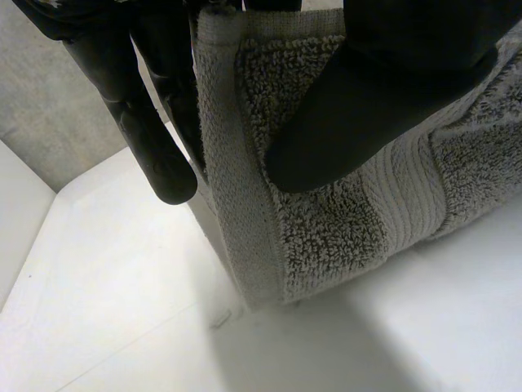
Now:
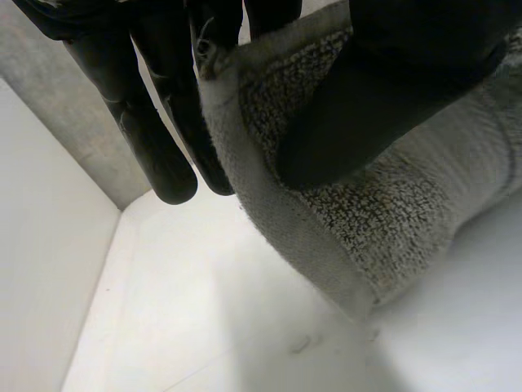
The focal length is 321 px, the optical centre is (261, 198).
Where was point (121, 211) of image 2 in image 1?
[55, 192]
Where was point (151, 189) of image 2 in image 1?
[89, 169]
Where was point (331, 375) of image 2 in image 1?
[249, 349]
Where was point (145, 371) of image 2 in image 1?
[56, 360]
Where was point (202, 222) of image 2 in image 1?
[137, 199]
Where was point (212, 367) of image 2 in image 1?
[128, 349]
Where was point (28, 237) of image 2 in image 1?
out of view
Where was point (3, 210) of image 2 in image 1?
out of view
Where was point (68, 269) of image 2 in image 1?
out of view
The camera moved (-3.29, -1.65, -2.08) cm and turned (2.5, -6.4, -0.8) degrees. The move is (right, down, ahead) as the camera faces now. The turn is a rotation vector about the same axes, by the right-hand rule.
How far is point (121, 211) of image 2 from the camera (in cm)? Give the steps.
In image 1: (55, 192)
Lens distortion: small
Corrected for the turn = (55, 192) rotated by (-2.5, 6.4, 0.8) degrees = (102, 204)
Parallax in x = 102 − 121 = -19 px
Pixels from centre = 102 − 261 = -159 px
Depth = (focal length × move right − pixels from centre × move ahead) ÷ parallax = (321 × (-3.29) − (-159) × (-2.08)) ÷ (-19) = (-1056.09 − 330.72) ÷ (-19) = -1386.81 ÷ (-19) = 73.0 cm
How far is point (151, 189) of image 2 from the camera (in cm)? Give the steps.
In image 1: (89, 169)
Lens distortion: small
Corrected for the turn = (89, 169) rotated by (-2.5, 6.4, 0.8) degrees = (133, 182)
Parallax in x = 133 − 151 = -18 px
Pixels from centre = 133 − 261 = -128 px
Depth = (focal length × move right − pixels from centre × move ahead) ÷ parallax = (321 × (-3.29) − (-128) × (-2.08)) ÷ (-18) = (-1056.09 − 266.24) ÷ (-18) = -1322.33 ÷ (-18) = 73.5 cm
